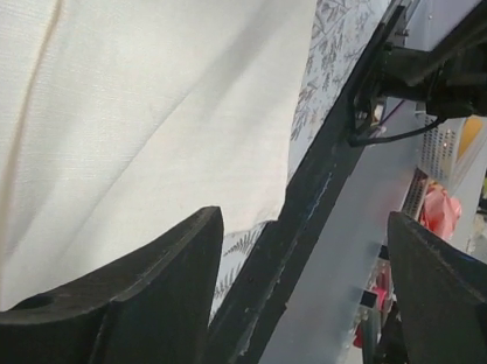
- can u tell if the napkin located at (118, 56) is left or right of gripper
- Left.
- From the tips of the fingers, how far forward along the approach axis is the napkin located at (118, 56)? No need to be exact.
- About 7 cm.
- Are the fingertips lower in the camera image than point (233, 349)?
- No.
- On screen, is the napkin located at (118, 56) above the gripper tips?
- Yes.
